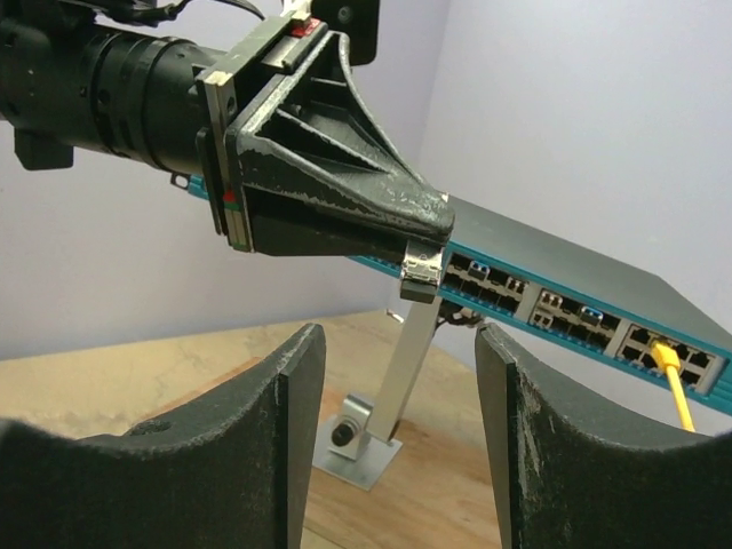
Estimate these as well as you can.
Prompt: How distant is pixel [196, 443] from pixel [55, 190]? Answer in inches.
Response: 27.8 in

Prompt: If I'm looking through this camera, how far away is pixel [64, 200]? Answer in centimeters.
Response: 66.5 cm

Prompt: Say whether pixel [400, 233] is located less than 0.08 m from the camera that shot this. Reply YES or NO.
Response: NO

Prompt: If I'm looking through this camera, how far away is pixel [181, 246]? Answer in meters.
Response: 0.777 m

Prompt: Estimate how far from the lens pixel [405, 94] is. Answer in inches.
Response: 36.1 in

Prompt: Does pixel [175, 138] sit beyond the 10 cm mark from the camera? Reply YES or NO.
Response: YES

